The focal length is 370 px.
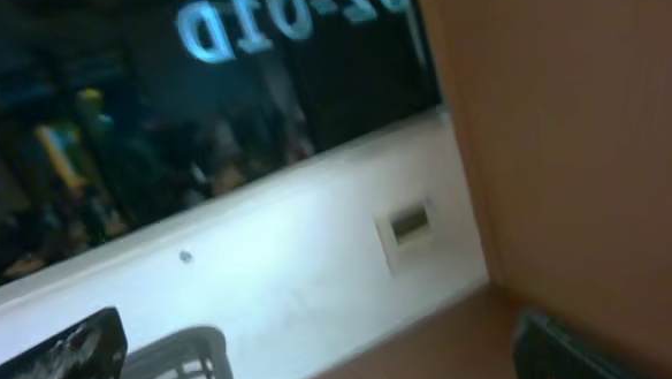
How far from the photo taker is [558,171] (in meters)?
0.590

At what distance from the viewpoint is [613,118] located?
489mm

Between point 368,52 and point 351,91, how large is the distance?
81mm

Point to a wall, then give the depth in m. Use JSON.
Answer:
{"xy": [302, 271], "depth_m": 0.684}

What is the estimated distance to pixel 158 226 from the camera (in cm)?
61.4

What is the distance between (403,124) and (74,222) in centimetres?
61.3

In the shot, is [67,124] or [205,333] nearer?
[205,333]

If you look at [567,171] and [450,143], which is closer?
[567,171]

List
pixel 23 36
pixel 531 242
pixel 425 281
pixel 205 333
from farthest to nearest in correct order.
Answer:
pixel 425 281 > pixel 531 242 > pixel 23 36 > pixel 205 333

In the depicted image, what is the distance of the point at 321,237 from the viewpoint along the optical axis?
687 mm

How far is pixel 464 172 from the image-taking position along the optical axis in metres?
0.779

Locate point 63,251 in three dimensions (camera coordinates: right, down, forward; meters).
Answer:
(-0.441, 0.101, 0.583)

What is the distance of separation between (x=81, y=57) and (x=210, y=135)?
220 mm

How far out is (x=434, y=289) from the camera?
80.3 centimetres

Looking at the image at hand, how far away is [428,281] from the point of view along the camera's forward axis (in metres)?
0.793

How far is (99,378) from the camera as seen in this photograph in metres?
0.081

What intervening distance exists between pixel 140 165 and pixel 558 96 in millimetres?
653

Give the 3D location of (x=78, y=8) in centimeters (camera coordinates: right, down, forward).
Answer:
(-38.4, -27.0, 53.8)
